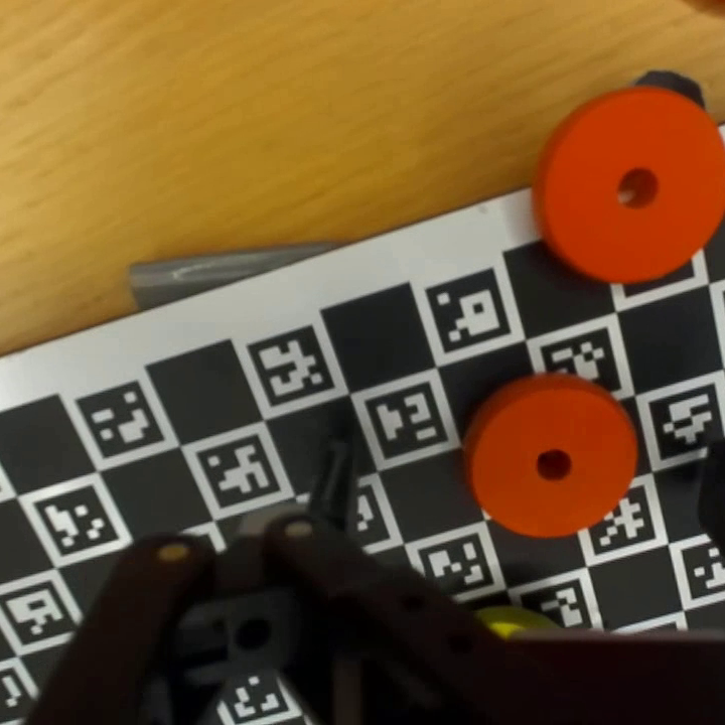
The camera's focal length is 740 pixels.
* **required jaw opening for the orange disc seen at [551, 449]:** 4 cm
